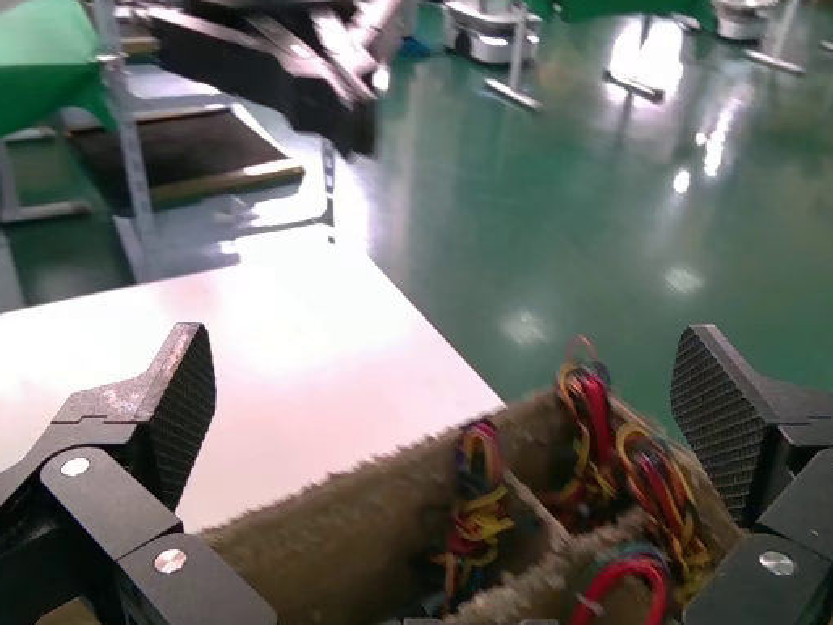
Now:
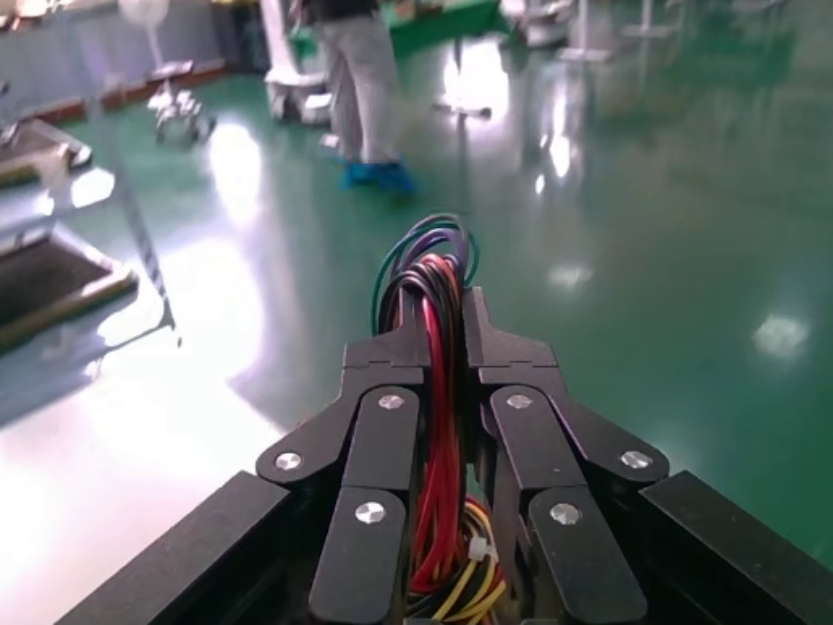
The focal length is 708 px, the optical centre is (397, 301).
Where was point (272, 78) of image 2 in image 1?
[453, 6]
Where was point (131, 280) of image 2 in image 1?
[301, 171]
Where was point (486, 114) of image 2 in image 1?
[657, 96]
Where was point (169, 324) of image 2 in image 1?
[327, 222]
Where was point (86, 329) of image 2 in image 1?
[250, 204]
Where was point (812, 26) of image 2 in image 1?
out of view
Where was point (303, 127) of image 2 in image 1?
[470, 62]
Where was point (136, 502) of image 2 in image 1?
[319, 369]
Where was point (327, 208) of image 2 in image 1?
[477, 149]
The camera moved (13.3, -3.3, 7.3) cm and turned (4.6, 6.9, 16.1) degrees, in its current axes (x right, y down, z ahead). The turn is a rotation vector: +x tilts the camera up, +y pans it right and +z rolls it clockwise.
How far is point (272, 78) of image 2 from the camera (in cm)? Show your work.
Match in image 1: (453, 6)
Lens distortion: small
Without the rotation = (453, 6) rotated by (-4.6, -6.9, -16.1) degrees = (294, 77)
Shift in x = 294 - 272 = 22 px
Pixels from centre = 294 - 397 = -103 px
Depth = (focal length × move right - pixels from centre × move ahead) / shift = (708 × 13.3 - (-103) × 7.3) / 22 = (9416.4 - (-751.9)) / 22 = 10168.3 / 22 = 462.2 cm
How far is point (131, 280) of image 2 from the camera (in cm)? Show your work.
Match in image 1: (301, 171)
Lens distortion: small
Without the rotation = (301, 171) rotated by (-4.6, -6.9, -16.1) degrees = (190, 270)
Shift in x = 190 - 131 = 59 px
Pixels from centre = 190 - 397 = -207 px
Depth = (focal length × move right - pixels from centre × move ahead) / shift = (708 × 13.3 - (-207) × 7.3) / 59 = (9416.4 - (-1511.1)) / 59 = 10927.5 / 59 = 185.2 cm
